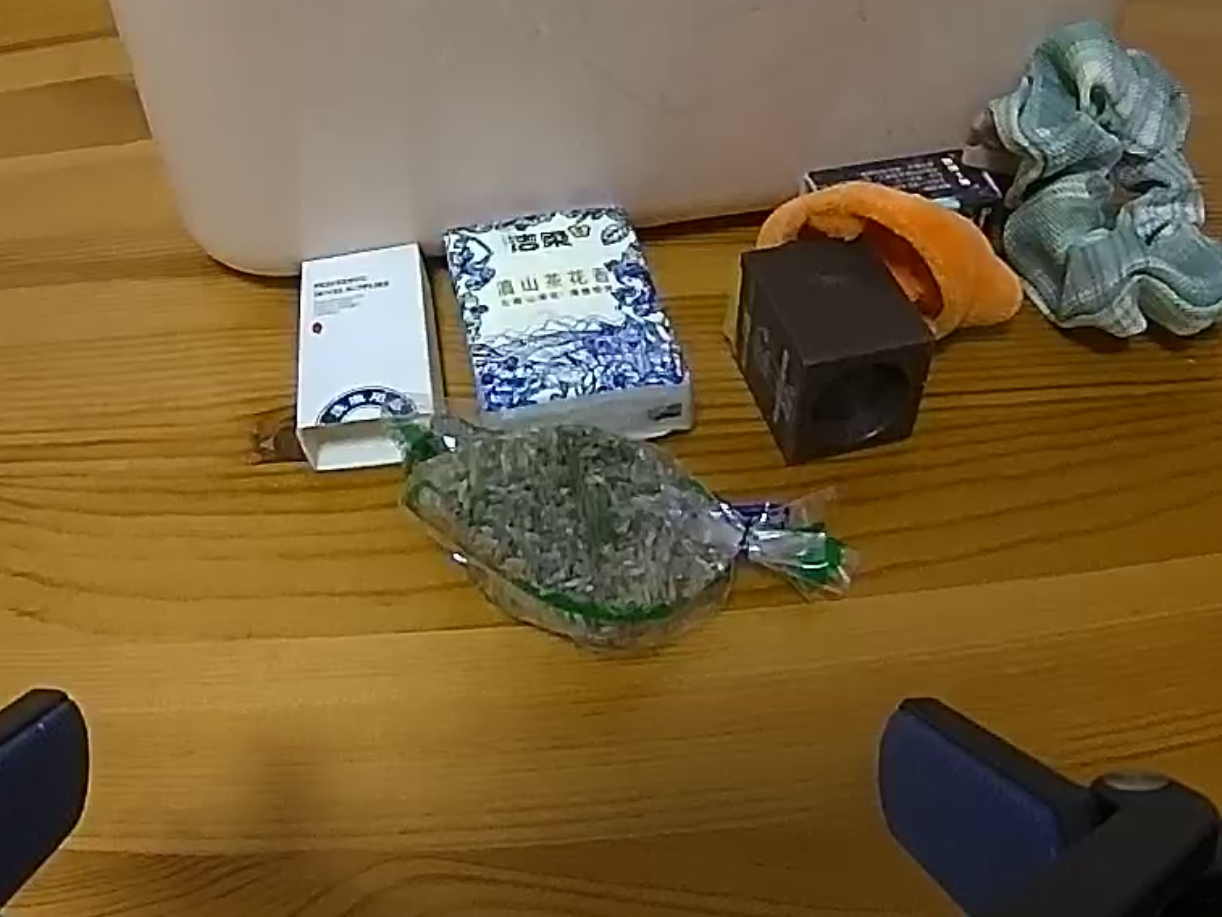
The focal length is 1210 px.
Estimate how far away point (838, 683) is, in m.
0.23
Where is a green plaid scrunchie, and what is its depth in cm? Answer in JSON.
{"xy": [1109, 188], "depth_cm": 28.7}
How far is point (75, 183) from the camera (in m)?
0.37
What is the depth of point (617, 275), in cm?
28.4
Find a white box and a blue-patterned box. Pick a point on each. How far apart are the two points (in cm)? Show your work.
White box: at (367, 357), depth ≈ 28.1 cm
Blue-patterned box: at (569, 325), depth ≈ 27.2 cm
Difference across the image ≈ 4.7 cm
Depth difference = 28.1 − 27.2 = 0.9 cm
Straight-line distance = √(difference across the image² + depth difference²) = √(4.7² + 0.9²) = 4.8 cm
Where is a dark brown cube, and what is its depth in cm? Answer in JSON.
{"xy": [835, 349], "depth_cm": 24.9}
